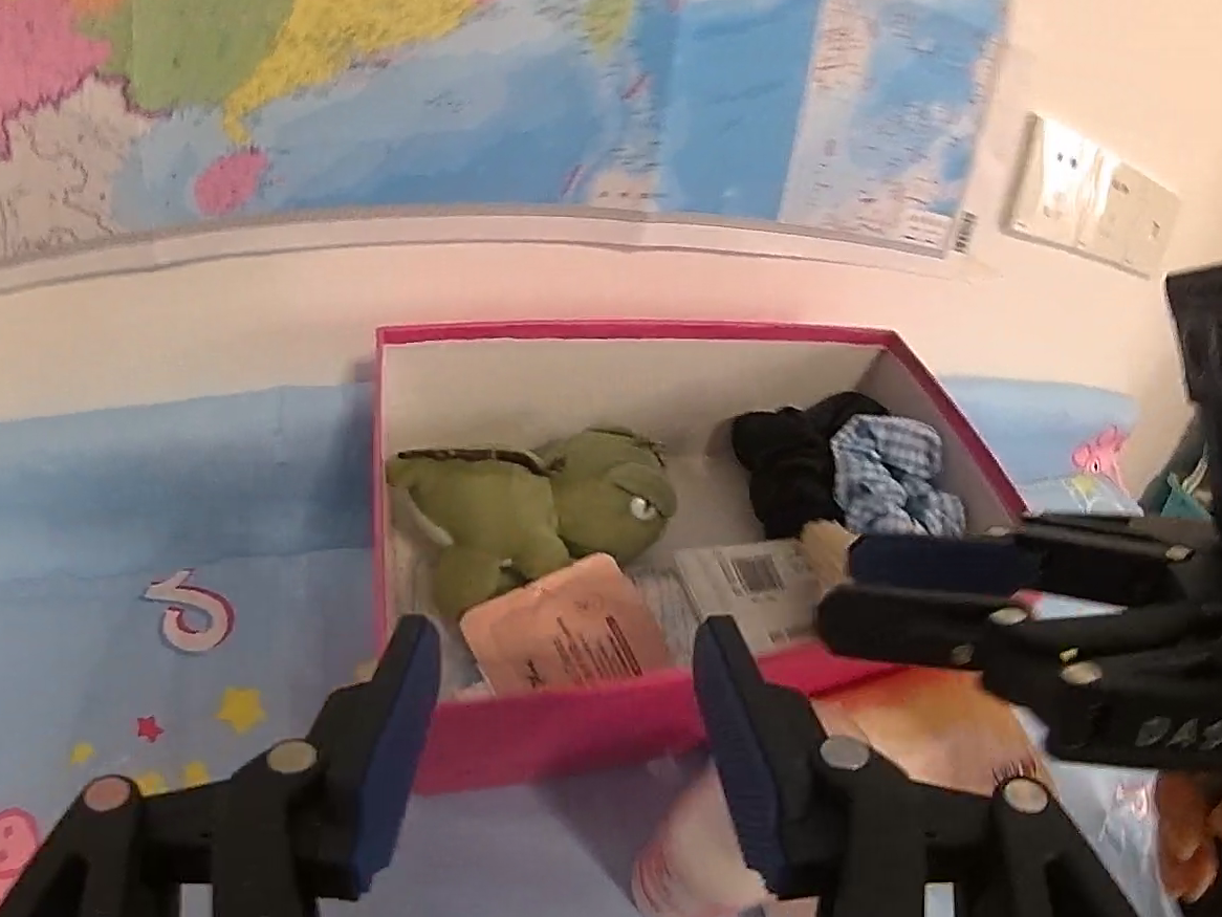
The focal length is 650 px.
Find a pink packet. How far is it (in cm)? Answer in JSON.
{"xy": [570, 639], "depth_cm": 24.8}
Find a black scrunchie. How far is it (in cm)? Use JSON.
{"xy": [785, 463], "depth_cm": 30.9}
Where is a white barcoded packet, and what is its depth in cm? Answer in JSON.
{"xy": [748, 576], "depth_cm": 28.4}
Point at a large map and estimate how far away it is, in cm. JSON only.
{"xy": [379, 23], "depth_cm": 21.1}
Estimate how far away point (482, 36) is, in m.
0.224
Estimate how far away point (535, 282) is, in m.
0.312
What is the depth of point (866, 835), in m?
0.058
